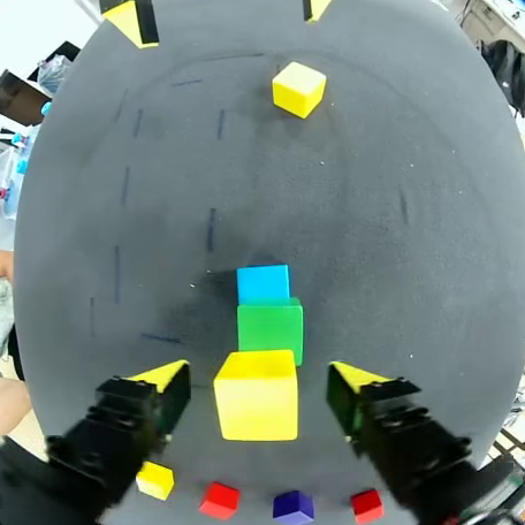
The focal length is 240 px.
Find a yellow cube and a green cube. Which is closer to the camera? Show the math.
Yellow cube: pixel (255, 385), depth ≈ 7.7 cm
Green cube: pixel (267, 326), depth ≈ 11.0 cm
Compare the depths: 7.7 < 11.0
Answer: yellow cube
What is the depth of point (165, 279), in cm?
17.6
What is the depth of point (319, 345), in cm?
16.5
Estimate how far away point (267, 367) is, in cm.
8.7
